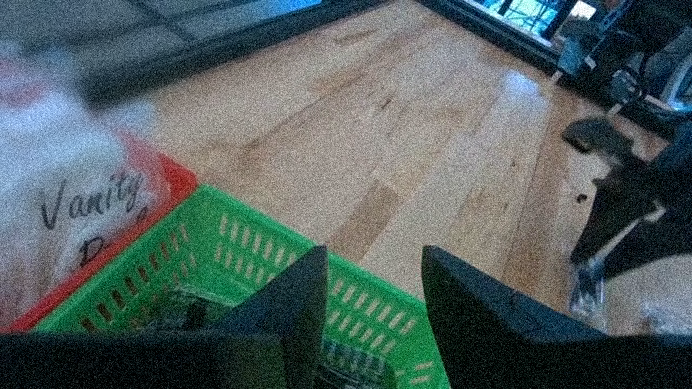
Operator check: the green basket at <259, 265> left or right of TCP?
Hmm, left.

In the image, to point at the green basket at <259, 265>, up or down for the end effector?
Nudge it down.

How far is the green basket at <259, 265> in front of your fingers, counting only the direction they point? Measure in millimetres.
Something like 74mm.

